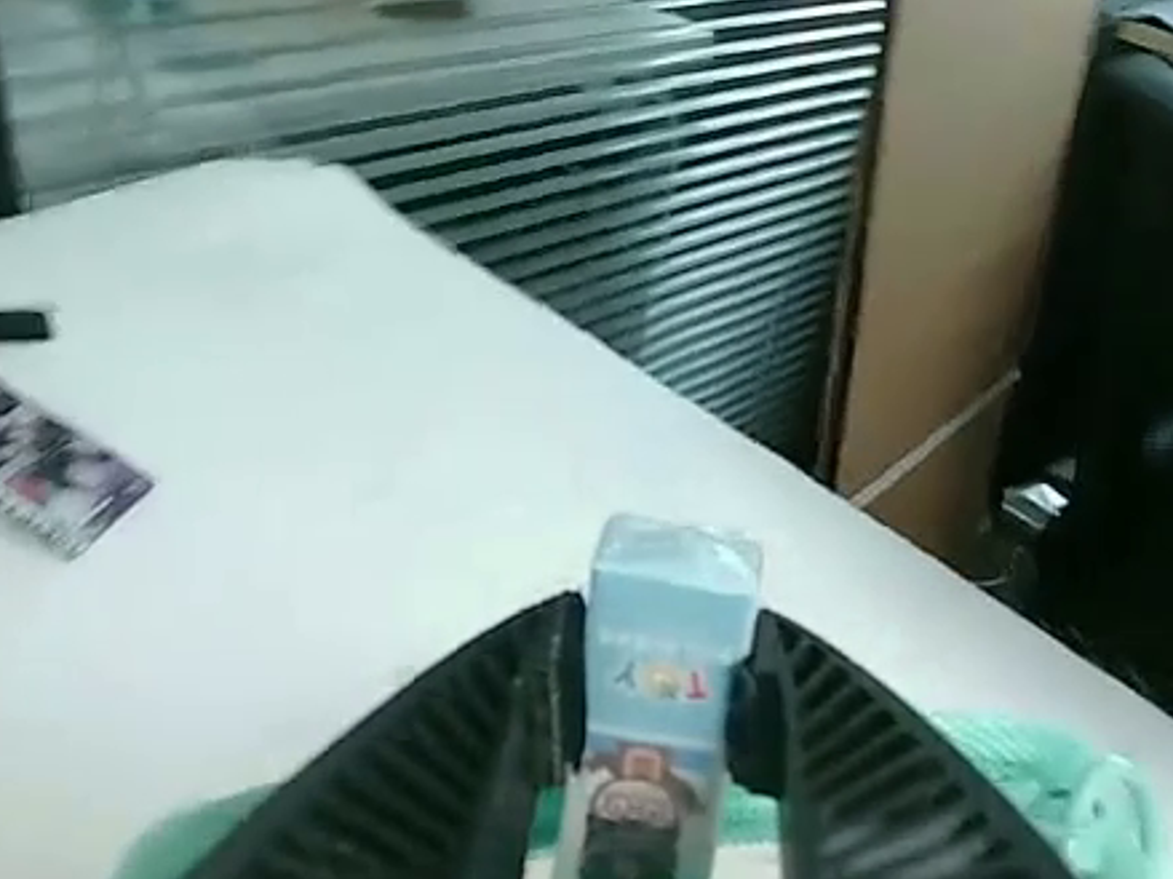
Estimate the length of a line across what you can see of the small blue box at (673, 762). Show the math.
Physical span ≈ 1.6 cm
Edge pixels: (583, 750), (726, 770)
Span in pixels = √((726 - 583)² + (770 - 750)²) = 144 px
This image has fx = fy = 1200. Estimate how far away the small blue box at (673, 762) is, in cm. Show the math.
Depth = focal length × physical span / span in pixels = 1200 × 1.6 / 144 = 13.3 cm
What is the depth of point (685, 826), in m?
0.137
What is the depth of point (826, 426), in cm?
115.6
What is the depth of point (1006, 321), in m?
1.349
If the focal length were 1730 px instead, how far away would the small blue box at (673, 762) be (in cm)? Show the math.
Depth = focal length × physical span / span in pixels = 1730 × 1.6 / 144 = 19.2 cm
